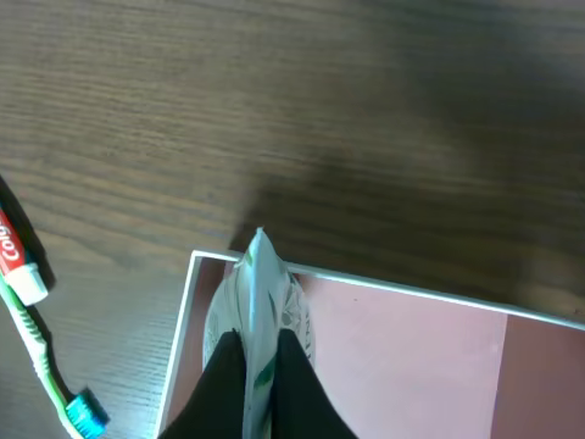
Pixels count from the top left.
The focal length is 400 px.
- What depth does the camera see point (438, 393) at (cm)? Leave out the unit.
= 26.2
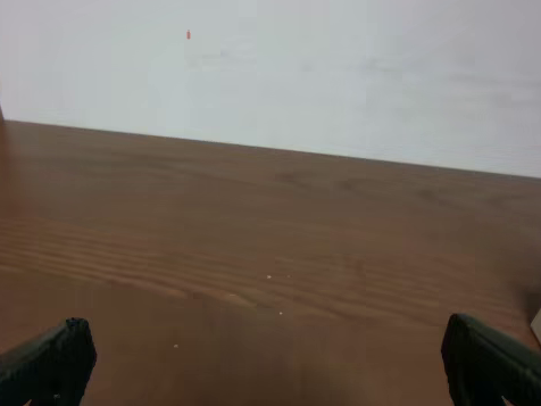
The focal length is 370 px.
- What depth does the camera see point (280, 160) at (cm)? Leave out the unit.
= 59.0
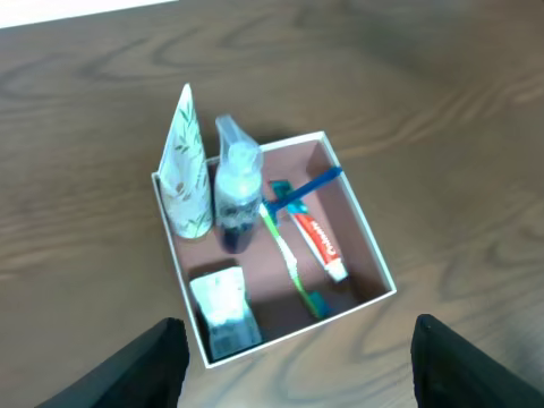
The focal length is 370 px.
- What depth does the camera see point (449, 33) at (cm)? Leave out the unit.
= 63.3
